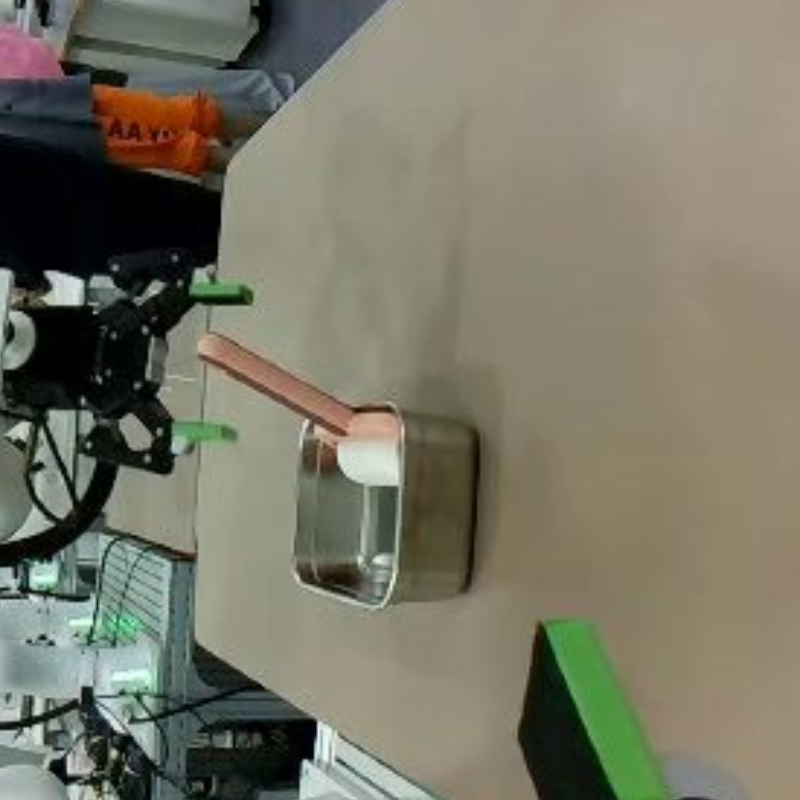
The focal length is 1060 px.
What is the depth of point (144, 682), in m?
2.127
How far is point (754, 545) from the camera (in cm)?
39.8
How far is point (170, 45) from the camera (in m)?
4.818
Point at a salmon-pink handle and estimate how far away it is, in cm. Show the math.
Location: (228, 356)
Edge pixels: (201, 340), (350, 426)
Apparent size = √((350 - 201)² + (426 - 340)²) = 172 px
True size ≈ 11.1 cm
Distance = focal length × true size / apparent size = 1060 × 11.1 / 172 = 68.4 cm
